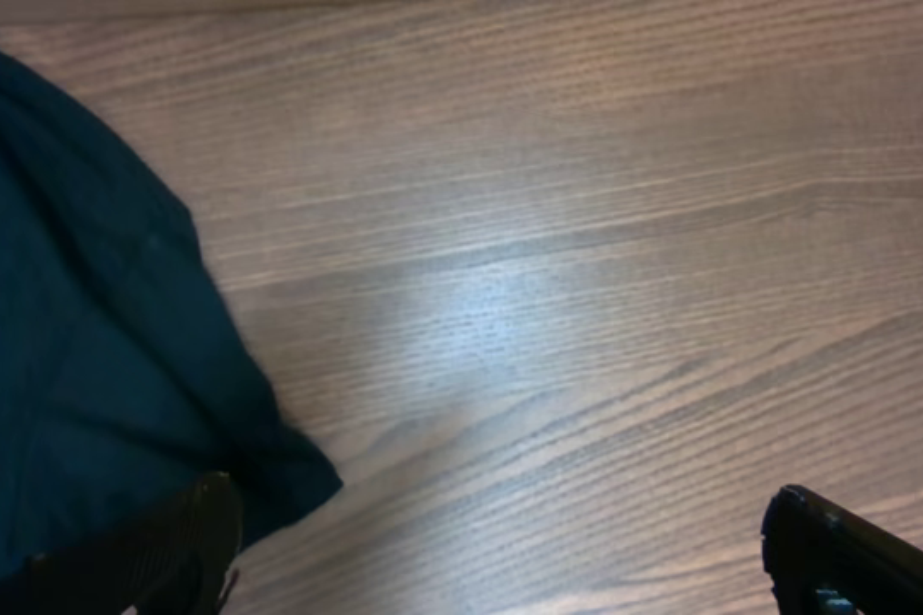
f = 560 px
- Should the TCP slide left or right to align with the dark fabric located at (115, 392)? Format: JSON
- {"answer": "left"}
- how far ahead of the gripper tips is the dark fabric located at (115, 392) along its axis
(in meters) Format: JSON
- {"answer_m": 0.161}
